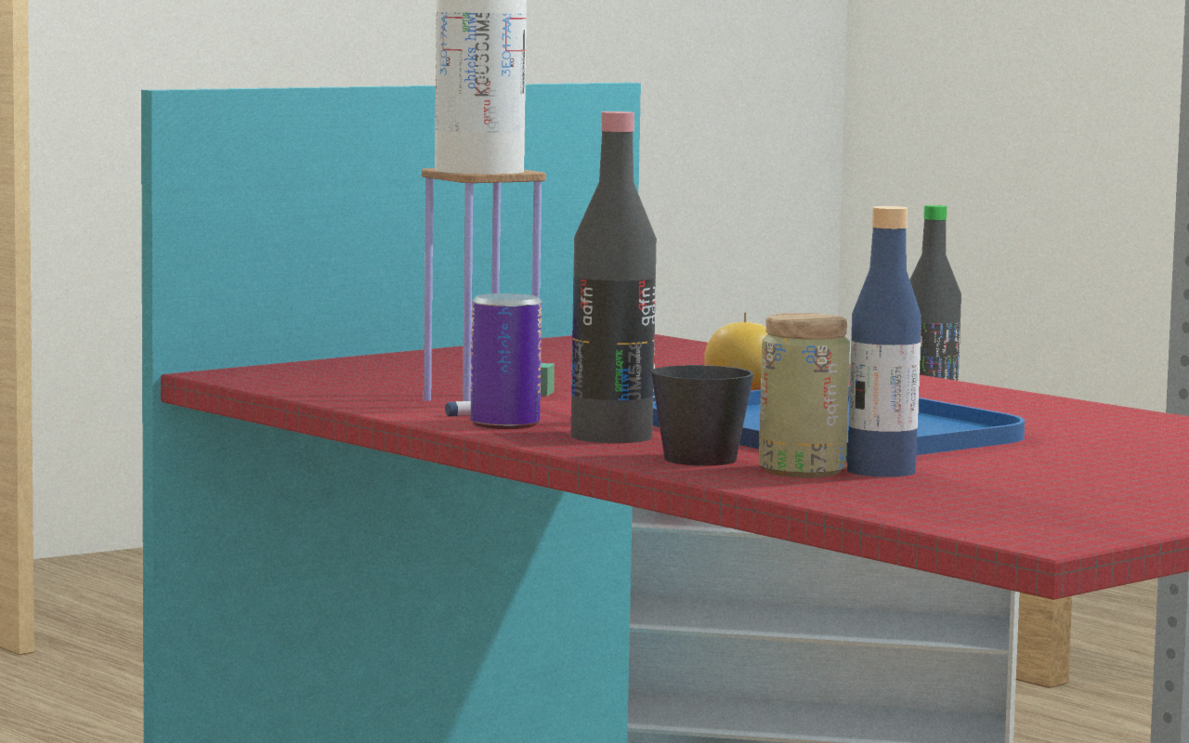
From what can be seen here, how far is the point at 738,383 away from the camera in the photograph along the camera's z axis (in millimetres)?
2461

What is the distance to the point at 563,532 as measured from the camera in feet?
11.096

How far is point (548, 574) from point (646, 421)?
0.806 m

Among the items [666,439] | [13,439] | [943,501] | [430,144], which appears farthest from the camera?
[13,439]

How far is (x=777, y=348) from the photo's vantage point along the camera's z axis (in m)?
2.412

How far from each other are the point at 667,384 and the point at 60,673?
296.4 cm

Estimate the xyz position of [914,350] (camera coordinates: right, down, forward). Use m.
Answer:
(0.276, -0.018, 2.429)

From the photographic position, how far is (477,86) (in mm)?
2721

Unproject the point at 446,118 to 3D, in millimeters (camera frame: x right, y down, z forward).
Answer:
(-144, -246, 2739)

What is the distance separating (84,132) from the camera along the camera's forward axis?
6.123 metres

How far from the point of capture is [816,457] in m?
2.416

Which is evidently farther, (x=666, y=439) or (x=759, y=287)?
(x=759, y=287)

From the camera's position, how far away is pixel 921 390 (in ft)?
9.694

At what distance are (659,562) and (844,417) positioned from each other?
157.1 cm

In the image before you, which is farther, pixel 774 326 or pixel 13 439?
pixel 13 439

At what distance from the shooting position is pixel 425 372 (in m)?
2.816

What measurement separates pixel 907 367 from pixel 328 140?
0.897 metres

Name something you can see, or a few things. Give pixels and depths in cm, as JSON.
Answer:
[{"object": "cup", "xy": [701, 412], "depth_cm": 245.8}, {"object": "can", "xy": [505, 360], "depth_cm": 264.0}]
